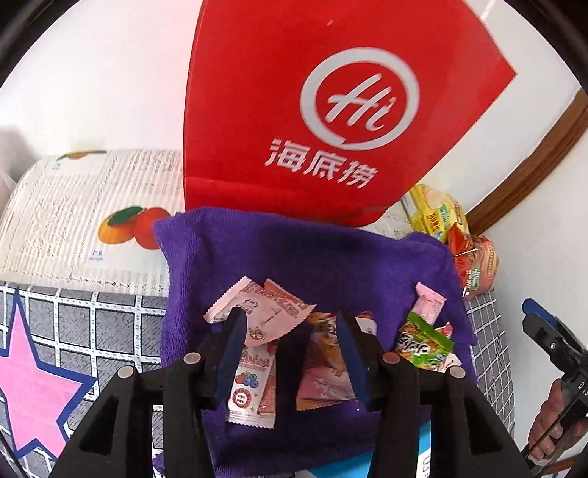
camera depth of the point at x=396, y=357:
3 inches
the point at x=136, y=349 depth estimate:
5 inches
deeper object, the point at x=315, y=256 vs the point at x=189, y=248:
The point at x=315, y=256
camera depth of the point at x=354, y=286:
9 inches
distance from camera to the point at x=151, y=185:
9 inches
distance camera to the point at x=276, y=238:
8 inches
